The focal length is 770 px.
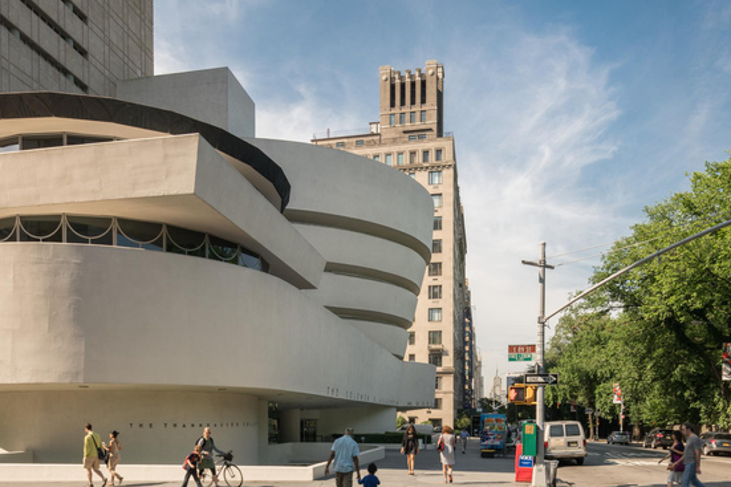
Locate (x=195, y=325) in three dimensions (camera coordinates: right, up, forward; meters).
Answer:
(-5.73, -2.76, 25.91)

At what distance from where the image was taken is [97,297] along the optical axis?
24000 mm

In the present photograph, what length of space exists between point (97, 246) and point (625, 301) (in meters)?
38.2

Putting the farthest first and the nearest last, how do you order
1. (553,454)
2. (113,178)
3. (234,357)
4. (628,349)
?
(628,349) → (553,454) → (234,357) → (113,178)

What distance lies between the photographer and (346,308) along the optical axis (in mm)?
49414

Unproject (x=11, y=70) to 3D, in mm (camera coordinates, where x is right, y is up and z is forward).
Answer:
(-19220, 9348, 40899)

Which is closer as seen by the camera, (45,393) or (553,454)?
(45,393)

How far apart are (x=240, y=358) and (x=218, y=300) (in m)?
2.42

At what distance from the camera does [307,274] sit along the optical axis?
36.3 meters

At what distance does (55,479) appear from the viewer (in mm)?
22532

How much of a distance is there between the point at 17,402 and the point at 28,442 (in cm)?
144

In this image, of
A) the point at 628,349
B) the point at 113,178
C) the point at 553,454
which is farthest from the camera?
the point at 628,349

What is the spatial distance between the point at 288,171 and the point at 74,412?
20782 mm

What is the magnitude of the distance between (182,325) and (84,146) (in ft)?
21.9

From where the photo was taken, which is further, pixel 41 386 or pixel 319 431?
pixel 319 431

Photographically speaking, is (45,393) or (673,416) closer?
(45,393)

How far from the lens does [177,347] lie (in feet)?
83.6

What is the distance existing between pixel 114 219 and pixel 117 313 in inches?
124

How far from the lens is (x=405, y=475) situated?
2588cm

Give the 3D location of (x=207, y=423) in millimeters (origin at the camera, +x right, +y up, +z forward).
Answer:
(-5990, -6820, 29304)

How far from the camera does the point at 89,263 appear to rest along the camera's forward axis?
2387cm

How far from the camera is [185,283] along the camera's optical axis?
1006 inches

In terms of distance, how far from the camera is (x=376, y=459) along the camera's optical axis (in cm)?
3274
